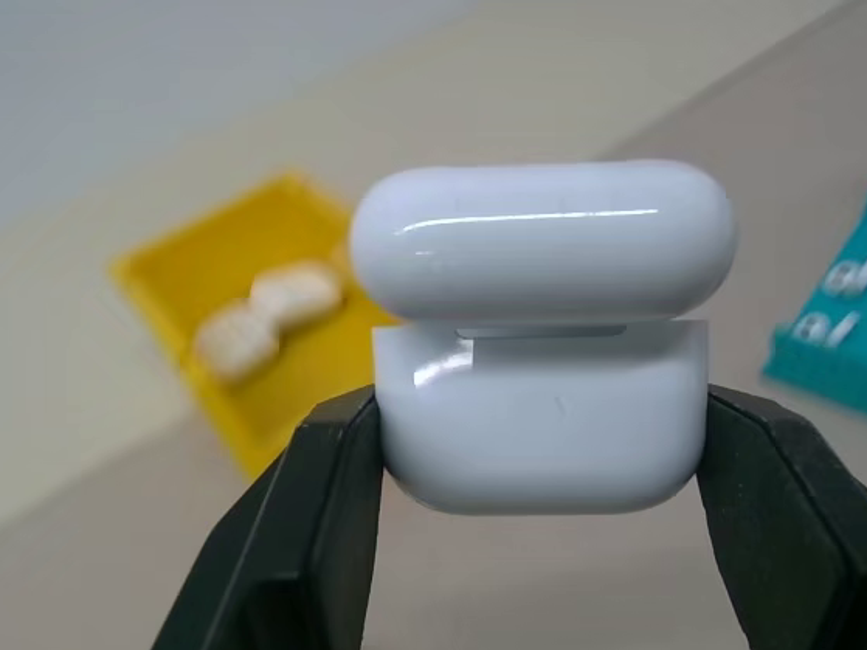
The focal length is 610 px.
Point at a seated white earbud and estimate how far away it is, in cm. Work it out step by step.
Location: (542, 388)
Edge pixels: (540, 166), (551, 512)
Apparent size = sqrt((551 - 540)^2 + (512 - 166)^2) = 346 px
True size ≈ 4.9 cm
Distance from the camera = focal length * true size / apparent size = 610 * 4.9 / 346 = 8.6 cm
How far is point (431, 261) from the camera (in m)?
0.075
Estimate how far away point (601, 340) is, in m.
0.088
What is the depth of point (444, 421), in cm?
8.9
